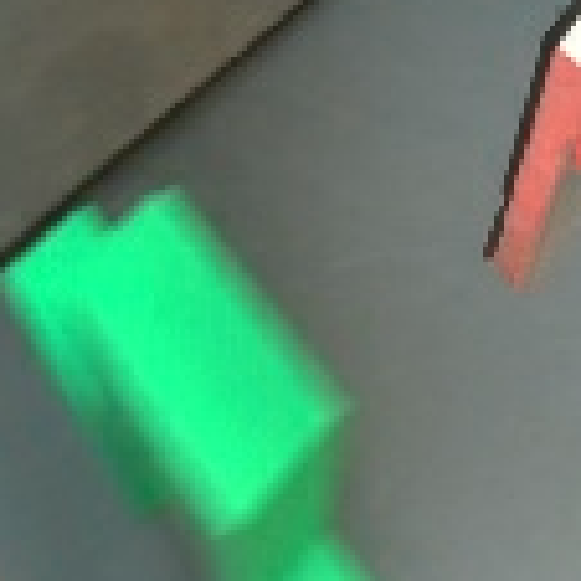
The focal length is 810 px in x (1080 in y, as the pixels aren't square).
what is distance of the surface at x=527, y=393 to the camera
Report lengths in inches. about 11.4 in
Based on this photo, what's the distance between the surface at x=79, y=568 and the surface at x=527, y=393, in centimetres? about 15.8 cm
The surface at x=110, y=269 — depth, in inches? about 7.3 in
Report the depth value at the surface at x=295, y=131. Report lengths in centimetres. about 33.5 cm
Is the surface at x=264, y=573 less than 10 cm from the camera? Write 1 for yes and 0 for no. 0
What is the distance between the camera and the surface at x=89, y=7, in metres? about 0.303 m
